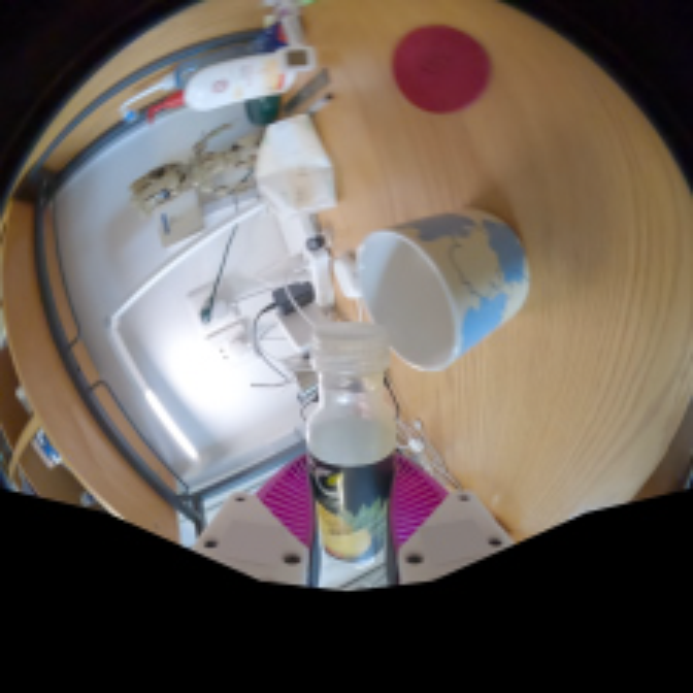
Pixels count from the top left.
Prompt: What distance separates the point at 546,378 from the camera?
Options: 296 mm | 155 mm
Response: 155 mm

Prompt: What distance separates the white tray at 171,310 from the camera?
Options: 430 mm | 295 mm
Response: 430 mm

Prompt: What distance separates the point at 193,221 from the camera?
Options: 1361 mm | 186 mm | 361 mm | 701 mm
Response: 361 mm

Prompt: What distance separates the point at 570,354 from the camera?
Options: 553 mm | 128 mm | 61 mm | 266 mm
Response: 128 mm

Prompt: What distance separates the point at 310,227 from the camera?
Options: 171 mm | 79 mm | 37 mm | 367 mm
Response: 367 mm

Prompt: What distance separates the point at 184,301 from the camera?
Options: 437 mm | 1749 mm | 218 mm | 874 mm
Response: 437 mm

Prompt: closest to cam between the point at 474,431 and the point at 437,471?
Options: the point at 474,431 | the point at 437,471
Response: the point at 474,431

